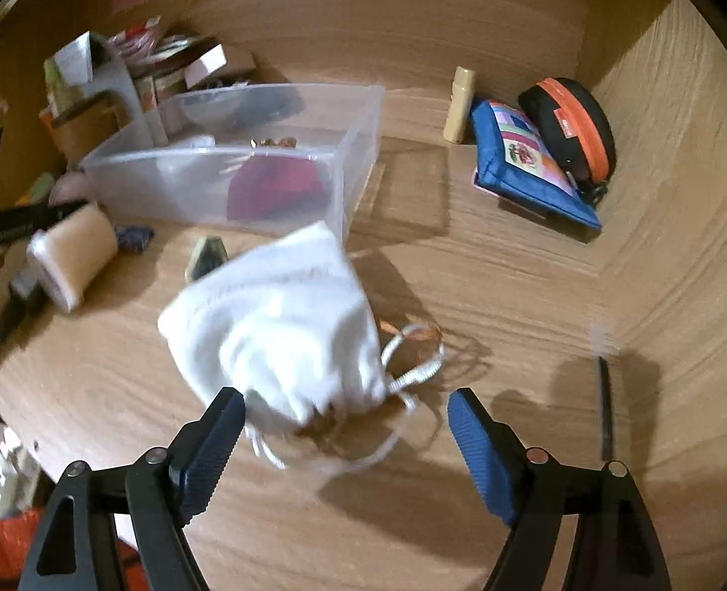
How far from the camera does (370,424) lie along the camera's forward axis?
145 mm

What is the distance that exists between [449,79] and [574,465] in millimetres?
420

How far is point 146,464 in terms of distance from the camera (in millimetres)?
56

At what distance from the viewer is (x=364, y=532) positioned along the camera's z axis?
0.112 meters

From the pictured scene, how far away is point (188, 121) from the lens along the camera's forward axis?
304mm

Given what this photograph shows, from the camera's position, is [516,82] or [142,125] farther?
[516,82]

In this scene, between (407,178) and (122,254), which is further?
(407,178)

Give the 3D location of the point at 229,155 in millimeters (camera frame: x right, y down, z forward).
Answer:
(-80, -86, 162)

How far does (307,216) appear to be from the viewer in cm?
19.7

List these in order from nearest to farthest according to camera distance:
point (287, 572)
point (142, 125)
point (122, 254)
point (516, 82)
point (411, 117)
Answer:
point (287, 572)
point (122, 254)
point (142, 125)
point (516, 82)
point (411, 117)

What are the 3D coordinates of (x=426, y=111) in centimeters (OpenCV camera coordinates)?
(8.9, -25.0, 36.2)

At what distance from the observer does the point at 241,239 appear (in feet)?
0.717

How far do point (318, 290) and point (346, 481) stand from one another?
0.304 feet

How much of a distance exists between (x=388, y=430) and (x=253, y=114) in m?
0.333

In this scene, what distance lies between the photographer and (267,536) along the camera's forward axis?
4.17 inches

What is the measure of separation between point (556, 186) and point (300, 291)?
0.229 metres

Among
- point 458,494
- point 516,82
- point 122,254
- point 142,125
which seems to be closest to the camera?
point 458,494

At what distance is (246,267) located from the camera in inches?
6.10

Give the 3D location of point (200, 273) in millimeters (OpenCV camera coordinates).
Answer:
(-100, -15, 172)

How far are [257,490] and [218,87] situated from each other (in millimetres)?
430

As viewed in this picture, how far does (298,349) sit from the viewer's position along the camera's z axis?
0.128 metres

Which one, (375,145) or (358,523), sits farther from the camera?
(375,145)

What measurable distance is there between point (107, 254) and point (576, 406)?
35.8 centimetres
